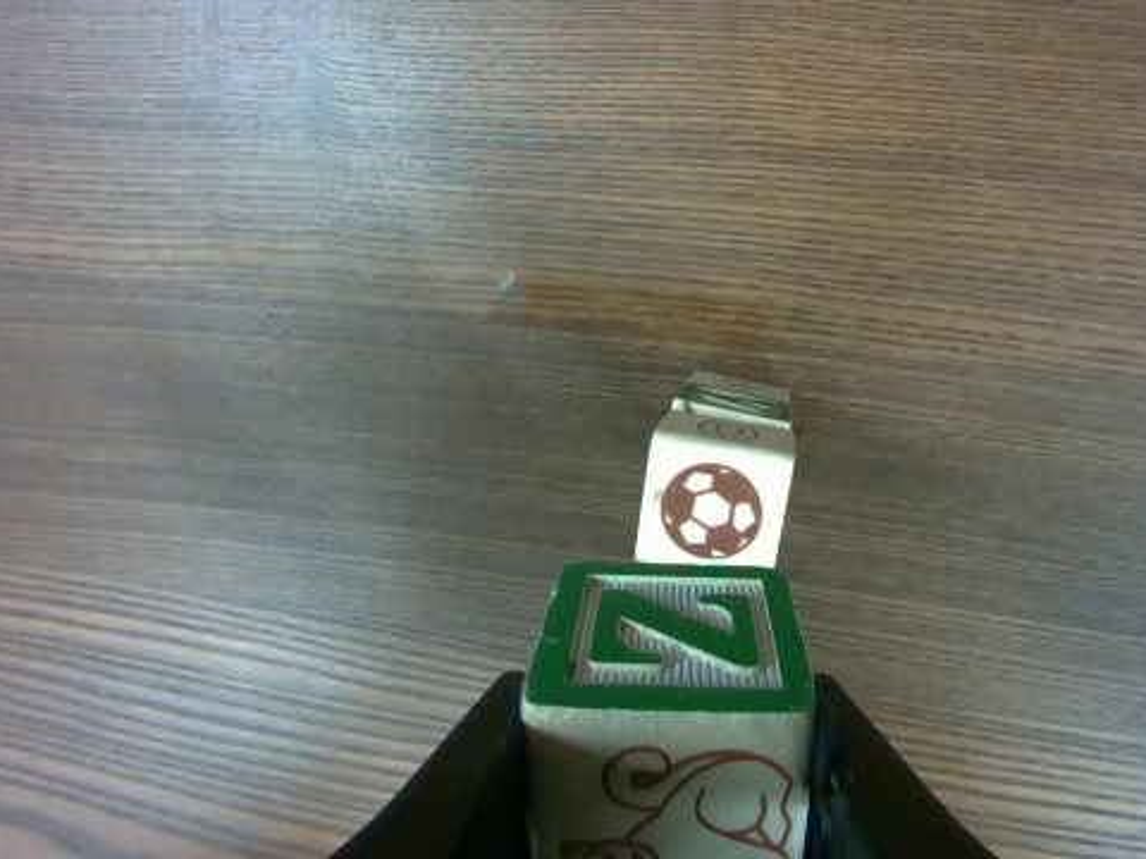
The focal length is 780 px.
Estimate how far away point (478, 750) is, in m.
0.072
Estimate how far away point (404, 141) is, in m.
0.251
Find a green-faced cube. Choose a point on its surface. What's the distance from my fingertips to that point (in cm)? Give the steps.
Where the fingertips would meet: at (669, 711), depth ≈ 9.5 cm
Green-faced cube: at (669, 693), depth ≈ 8.0 cm
Ahead = object depth - fingertip depth = 8.0 - 9.5 = -1.5 cm
Right of the fingertips ≈ 0.0 cm
Down from the fingertips ≈ -0.8 cm
Total distance = √(ahead² + right² + down²) = √((-1.5)² + 0.0² + (-0.8)²) = 1.7 cm
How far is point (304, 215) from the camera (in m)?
0.261
